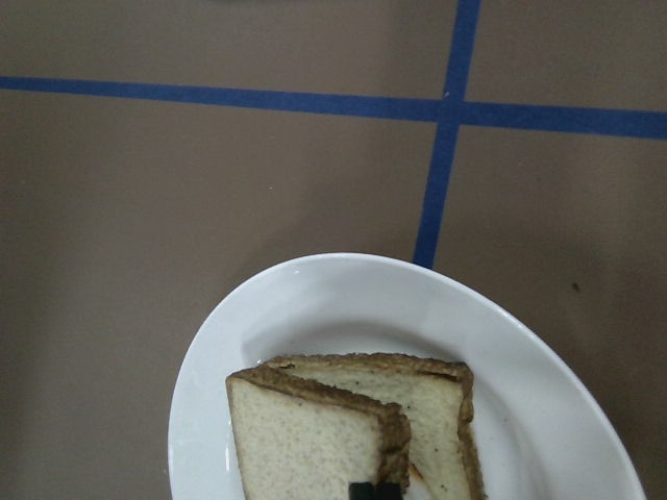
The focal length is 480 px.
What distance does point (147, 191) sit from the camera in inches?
12.37

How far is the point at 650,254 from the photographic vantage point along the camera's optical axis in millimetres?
181

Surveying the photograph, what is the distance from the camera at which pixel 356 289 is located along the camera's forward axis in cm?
21.0

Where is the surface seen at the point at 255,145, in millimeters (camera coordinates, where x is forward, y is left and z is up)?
(269, 44, 58)

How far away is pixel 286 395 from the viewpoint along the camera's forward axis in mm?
193

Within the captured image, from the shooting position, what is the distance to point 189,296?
11.78 inches

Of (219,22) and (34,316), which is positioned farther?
(34,316)

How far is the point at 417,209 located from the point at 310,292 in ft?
0.207

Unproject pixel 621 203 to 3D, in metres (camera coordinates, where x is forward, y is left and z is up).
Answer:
(0.185, -0.110, 0.017)

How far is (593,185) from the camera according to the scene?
19.0 centimetres

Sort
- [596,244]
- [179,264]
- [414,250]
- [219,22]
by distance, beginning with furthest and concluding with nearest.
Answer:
[179,264]
[219,22]
[414,250]
[596,244]

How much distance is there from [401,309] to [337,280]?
3.1 cm

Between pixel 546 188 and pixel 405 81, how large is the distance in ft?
0.264

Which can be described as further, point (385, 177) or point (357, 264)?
point (385, 177)

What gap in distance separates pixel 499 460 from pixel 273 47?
0.761ft

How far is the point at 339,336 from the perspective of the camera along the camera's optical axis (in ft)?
0.758

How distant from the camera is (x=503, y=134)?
205mm

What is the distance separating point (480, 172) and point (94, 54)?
0.927 ft

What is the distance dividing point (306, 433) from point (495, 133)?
0.481 feet

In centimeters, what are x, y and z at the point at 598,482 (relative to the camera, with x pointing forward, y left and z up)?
(16.9, -9.3, -8.3)

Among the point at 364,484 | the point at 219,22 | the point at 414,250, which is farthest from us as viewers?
the point at 219,22

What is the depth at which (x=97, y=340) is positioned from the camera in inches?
13.60

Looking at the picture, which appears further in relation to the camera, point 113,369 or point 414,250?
point 113,369
